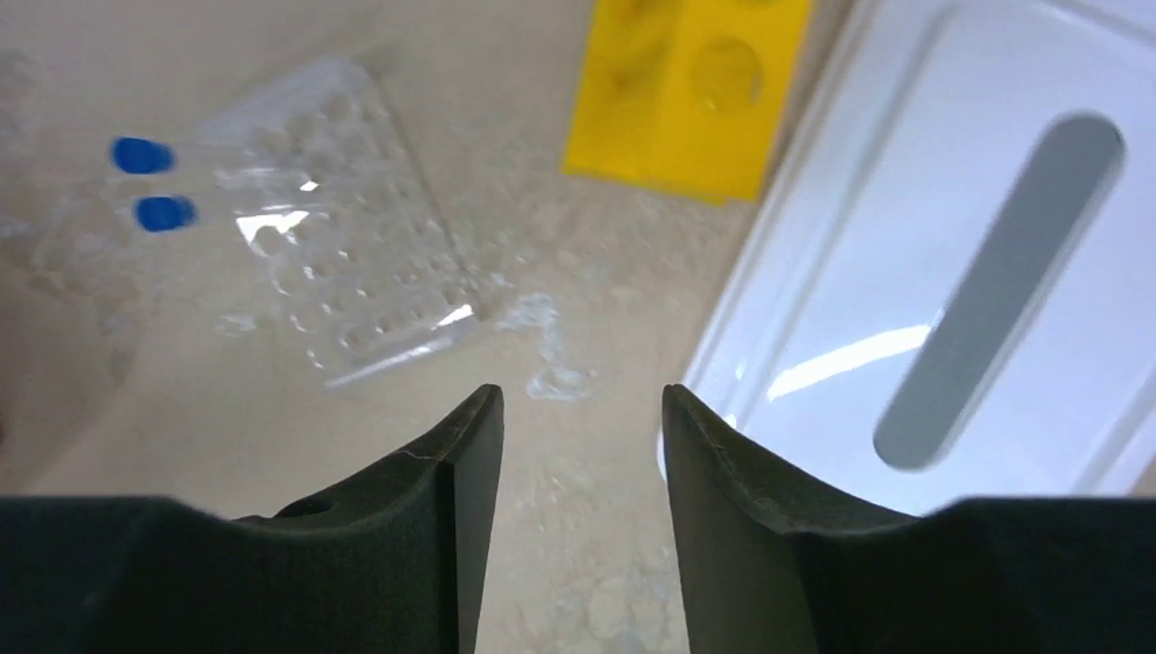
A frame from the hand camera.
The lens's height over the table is 29 cm.
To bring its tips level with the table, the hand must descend 15 cm.
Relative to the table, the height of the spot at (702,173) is 9 cm.
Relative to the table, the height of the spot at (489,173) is 0 cm.
